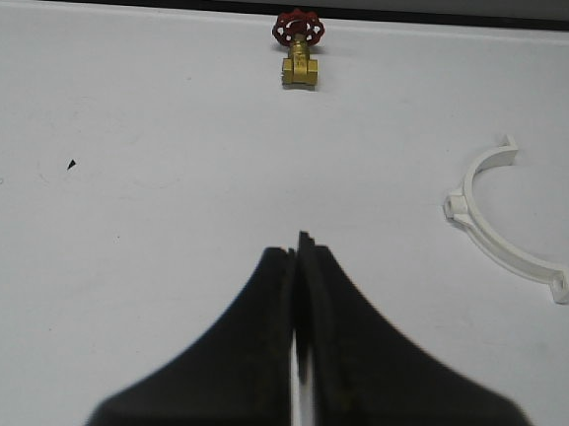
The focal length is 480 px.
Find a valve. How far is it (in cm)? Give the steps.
Location: (297, 29)
Endpoints: (296, 83), (299, 10)
Span in pixels = √((299 - 296)² + (83 - 10)²) = 73 px
True span ≈ 7.4 cm
Distance from the camera = focal length × true span / span in pixels = 480 × 7.4 / 73 = 48.7 cm
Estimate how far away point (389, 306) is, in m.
0.338
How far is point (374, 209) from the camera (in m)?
0.390
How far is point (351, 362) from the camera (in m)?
0.070
